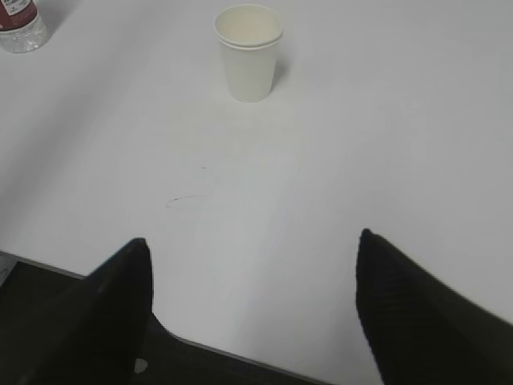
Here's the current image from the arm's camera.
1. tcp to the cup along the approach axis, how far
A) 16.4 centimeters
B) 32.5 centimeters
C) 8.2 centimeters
B
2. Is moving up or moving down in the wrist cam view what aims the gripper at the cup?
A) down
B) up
B
